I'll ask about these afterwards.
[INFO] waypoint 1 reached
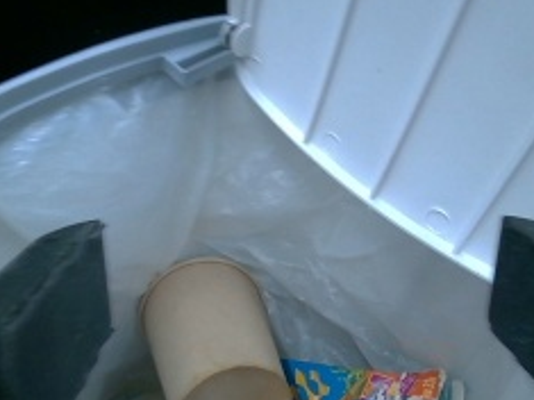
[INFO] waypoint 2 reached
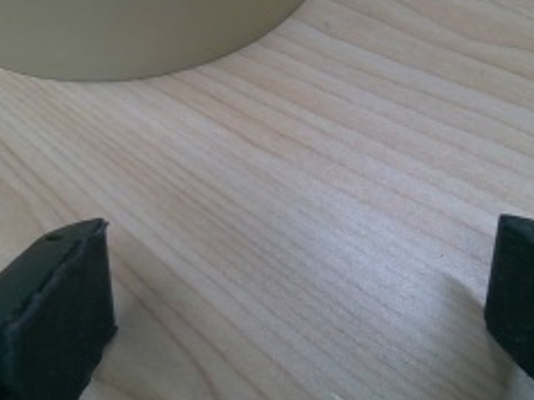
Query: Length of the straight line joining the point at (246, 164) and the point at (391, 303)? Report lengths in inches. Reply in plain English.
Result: That's roughly 1.8 in.
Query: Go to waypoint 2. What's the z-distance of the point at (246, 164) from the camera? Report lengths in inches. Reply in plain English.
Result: 4.8 in.
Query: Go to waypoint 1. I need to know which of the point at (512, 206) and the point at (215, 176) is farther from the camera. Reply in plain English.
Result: The point at (215, 176) is further.
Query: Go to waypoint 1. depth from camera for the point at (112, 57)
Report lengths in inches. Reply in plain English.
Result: Roughly 6.6 in.
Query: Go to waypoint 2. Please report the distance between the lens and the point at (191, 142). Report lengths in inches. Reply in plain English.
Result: Its depth is about 4.9 in.
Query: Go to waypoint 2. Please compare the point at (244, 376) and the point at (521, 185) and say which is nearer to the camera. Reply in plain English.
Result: the point at (244, 376)
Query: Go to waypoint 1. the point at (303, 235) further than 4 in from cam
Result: yes
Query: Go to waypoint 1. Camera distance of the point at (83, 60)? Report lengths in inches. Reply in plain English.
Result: Roughly 6.4 in from the viewpoint.
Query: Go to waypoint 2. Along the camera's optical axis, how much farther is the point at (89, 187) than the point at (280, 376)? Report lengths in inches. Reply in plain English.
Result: Approximately 0.8 in.
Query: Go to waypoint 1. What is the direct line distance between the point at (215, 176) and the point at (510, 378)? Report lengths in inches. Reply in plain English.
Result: Somewhere around 5.6 in.
